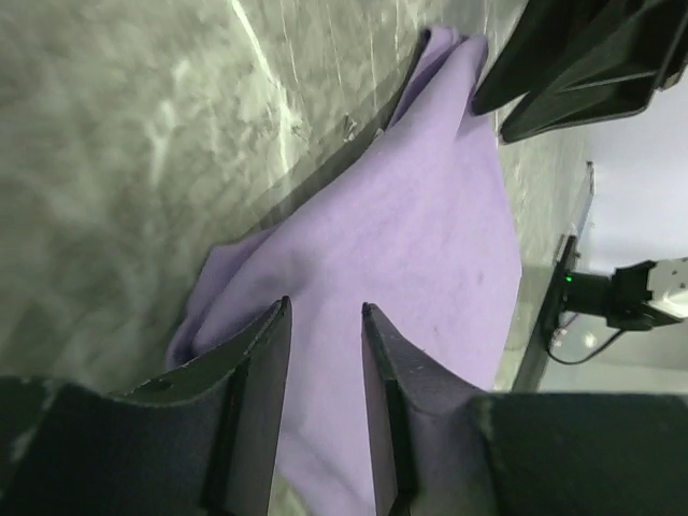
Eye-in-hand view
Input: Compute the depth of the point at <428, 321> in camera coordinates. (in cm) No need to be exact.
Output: 25 centimetres
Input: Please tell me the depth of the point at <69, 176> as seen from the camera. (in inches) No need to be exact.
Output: 4 inches
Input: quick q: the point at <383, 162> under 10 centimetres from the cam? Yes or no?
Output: no
